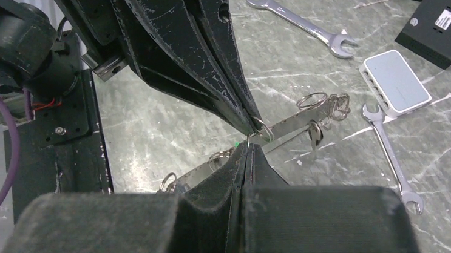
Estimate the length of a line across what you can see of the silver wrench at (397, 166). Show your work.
Physical size ≈ 15.7 cm
Edges: (372, 112), (419, 213)
Apparent size = √((419 − 372)² + (213 − 112)²) = 111 px
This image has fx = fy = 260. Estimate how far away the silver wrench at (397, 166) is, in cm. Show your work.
Distance = focal length × physical size ÷ apparent size = 260 × 15.7 ÷ 111 = 36.8 cm
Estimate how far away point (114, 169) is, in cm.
36.8
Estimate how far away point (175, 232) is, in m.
0.034
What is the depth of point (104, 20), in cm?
11.0
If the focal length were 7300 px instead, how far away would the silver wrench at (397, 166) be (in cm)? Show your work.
Distance = focal length × physical size ÷ apparent size = 7300 × 15.7 ÷ 111 = 1032.5 cm
